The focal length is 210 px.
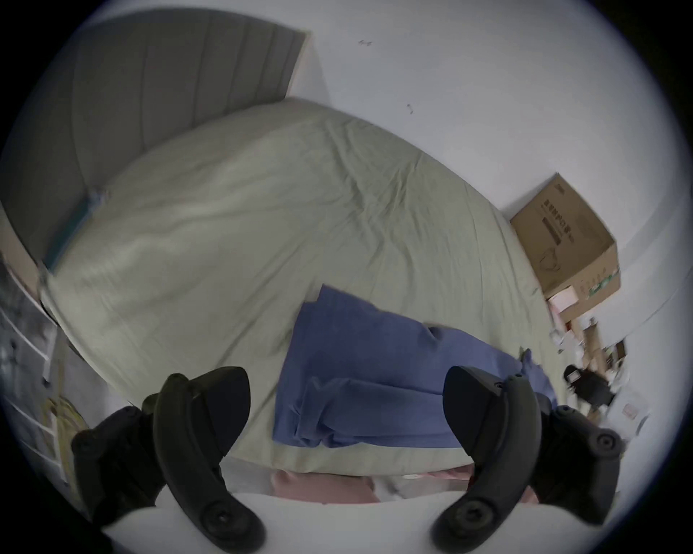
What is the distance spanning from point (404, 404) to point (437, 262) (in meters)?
0.27

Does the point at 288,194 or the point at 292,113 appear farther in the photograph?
the point at 292,113

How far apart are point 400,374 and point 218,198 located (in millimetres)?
331

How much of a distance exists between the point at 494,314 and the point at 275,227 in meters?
0.46

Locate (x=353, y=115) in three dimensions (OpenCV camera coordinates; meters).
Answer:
(0.033, -0.799, 0.803)

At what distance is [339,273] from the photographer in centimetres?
25.7

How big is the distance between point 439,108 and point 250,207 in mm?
1006

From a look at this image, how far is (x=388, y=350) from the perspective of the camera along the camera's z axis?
22.1cm

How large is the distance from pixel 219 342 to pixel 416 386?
0.705 feet

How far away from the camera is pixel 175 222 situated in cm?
19.6

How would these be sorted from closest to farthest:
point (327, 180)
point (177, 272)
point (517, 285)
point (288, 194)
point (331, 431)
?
1. point (331, 431)
2. point (177, 272)
3. point (288, 194)
4. point (327, 180)
5. point (517, 285)

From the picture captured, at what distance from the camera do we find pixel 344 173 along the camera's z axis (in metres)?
0.40

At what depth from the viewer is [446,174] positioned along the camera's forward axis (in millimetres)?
785

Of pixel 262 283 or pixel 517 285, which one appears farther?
pixel 517 285

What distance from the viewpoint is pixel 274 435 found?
0.13 metres

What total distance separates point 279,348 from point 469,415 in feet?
0.54

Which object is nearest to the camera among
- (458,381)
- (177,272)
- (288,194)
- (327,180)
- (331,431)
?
(458,381)

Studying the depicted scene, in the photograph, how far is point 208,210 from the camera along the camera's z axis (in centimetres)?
22.5

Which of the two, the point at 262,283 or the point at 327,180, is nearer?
the point at 262,283

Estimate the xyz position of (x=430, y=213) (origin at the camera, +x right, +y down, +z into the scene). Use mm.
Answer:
(206, -159, 463)

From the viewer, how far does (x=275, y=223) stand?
0.26 m

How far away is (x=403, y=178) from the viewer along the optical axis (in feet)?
1.69

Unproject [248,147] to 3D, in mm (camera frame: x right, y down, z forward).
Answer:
(-202, -268, 335)
